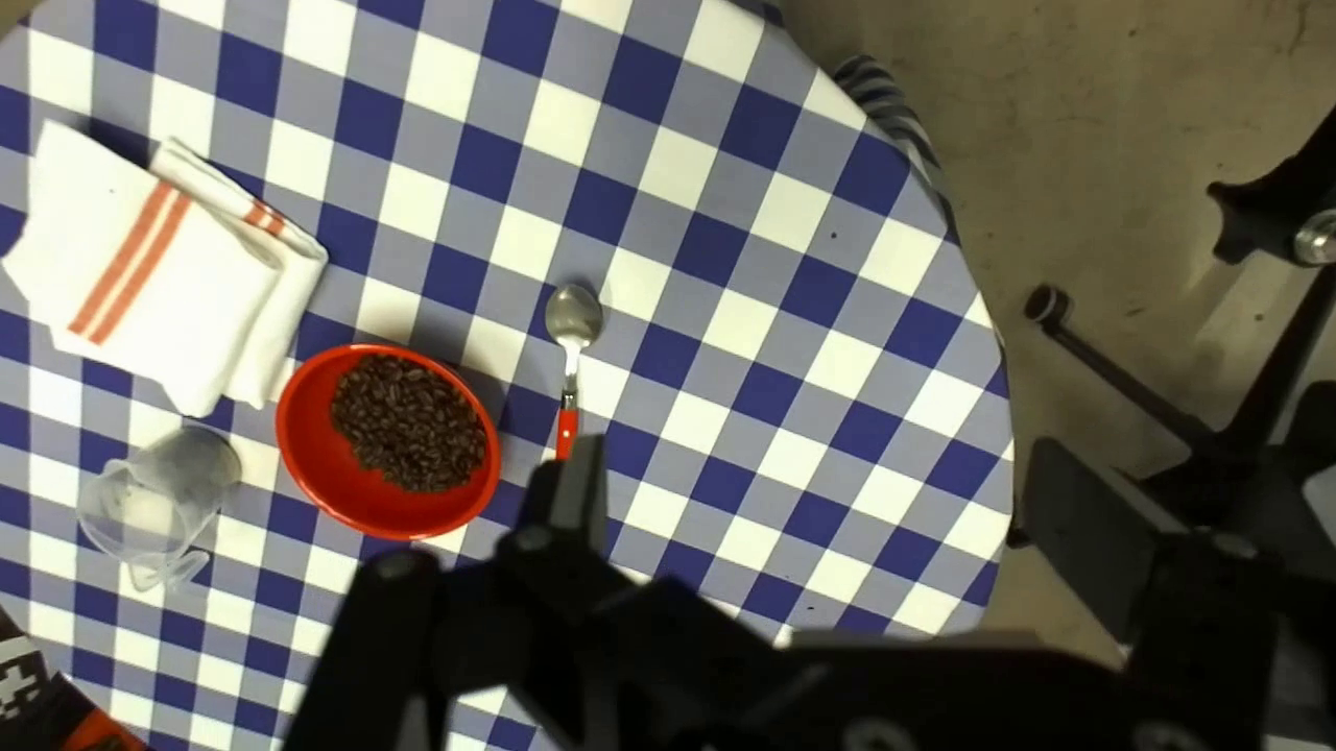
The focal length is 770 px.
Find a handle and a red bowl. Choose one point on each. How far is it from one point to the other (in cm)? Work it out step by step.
Handle: pixel (568, 418), depth ≈ 57.5 cm
Red bowl: pixel (397, 514), depth ≈ 59.0 cm
Gap in the image plane ≈ 15.3 cm
Depth gap = 59.0 − 57.5 = 1.5 cm
Straight-line distance = √(gap in the image plane² + depth gap²) = √(15.3² + 1.5²) = 15.4 cm
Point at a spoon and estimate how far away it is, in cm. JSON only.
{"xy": [572, 316], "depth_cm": 52.2}
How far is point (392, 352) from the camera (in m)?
0.513
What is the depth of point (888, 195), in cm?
50.1
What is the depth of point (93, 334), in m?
0.555
